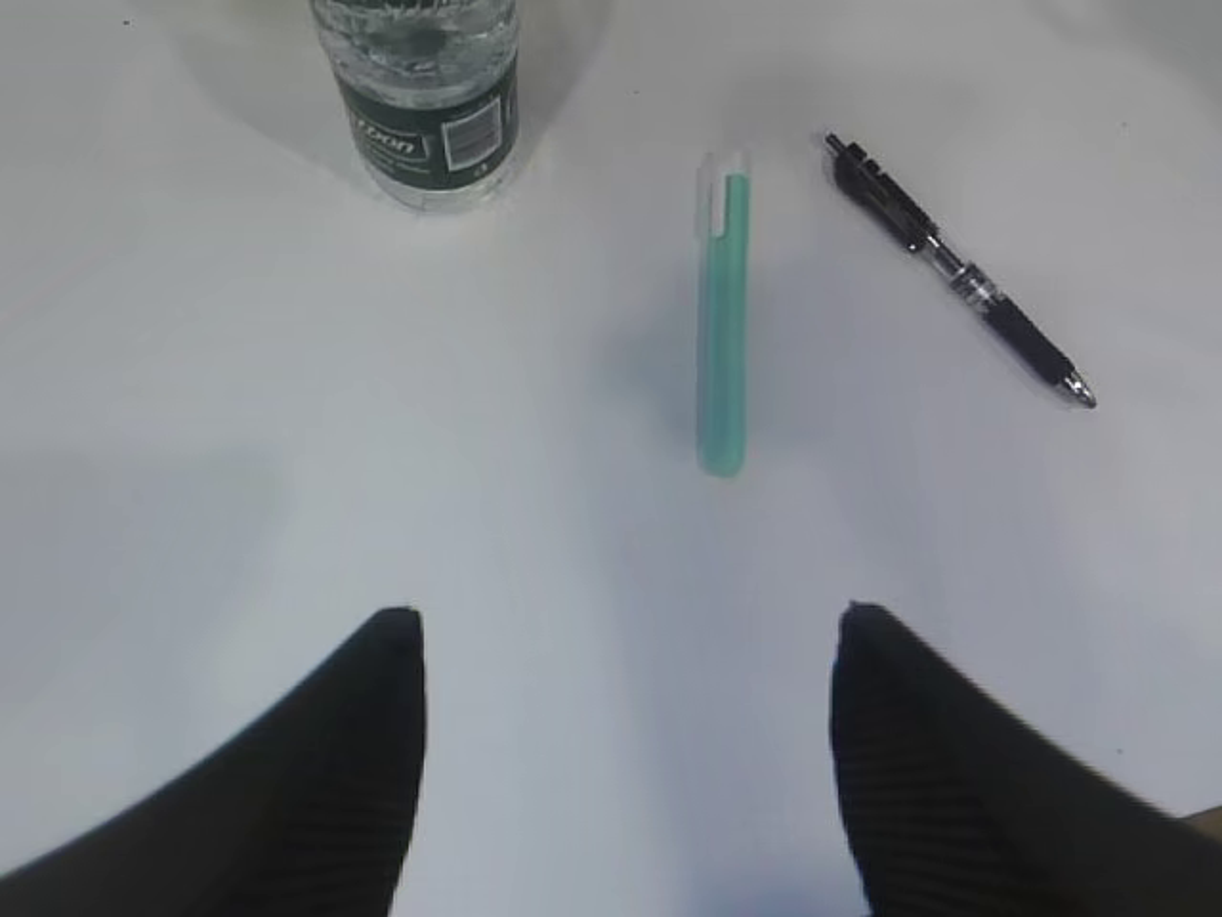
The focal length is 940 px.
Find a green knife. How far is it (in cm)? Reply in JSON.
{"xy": [724, 316], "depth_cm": 35.5}
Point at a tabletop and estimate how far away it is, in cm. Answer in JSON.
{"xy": [289, 480], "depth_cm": 33.5}
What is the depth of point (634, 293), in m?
0.361
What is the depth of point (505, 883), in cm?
31.5
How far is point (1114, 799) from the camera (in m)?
0.077
